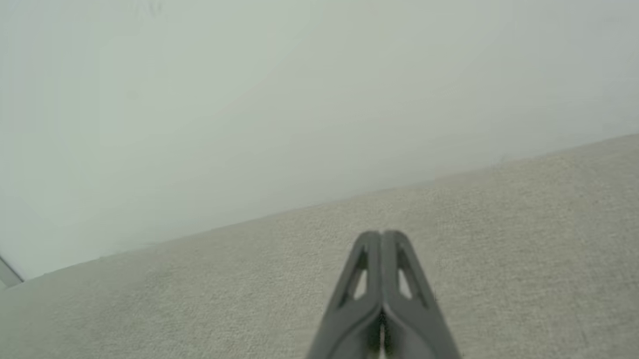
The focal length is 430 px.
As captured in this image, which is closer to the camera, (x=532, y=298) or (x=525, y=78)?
(x=532, y=298)

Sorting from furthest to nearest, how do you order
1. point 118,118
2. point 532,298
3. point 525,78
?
point 118,118 > point 525,78 > point 532,298

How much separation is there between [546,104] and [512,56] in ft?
0.257

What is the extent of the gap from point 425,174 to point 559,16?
0.867 ft

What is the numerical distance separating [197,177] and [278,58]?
252mm

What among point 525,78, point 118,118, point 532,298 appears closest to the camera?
point 532,298

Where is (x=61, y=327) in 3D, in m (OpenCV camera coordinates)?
(-0.252, 0.145, 0.437)

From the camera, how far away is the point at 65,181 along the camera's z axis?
823mm

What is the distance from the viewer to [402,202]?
405 mm

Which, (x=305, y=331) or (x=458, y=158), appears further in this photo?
(x=458, y=158)

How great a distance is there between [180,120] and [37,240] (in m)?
0.478

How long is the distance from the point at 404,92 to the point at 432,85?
3.8 cm

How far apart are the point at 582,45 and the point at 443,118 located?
0.626ft

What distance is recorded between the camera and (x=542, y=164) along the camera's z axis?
14.76 inches

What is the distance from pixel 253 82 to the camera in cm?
63.5

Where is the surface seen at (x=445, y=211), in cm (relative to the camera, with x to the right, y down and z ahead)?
(10.8, 2.7, 35.6)

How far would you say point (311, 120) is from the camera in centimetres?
63.7

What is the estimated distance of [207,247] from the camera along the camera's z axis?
0.481m

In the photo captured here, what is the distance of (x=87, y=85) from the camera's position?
711 millimetres

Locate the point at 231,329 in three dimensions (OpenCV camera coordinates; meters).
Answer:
(-0.065, 0.112, 0.320)

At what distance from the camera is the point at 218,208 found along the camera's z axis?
2.482 ft

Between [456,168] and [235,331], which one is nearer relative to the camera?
[235,331]

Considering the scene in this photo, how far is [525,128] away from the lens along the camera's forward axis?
559 mm
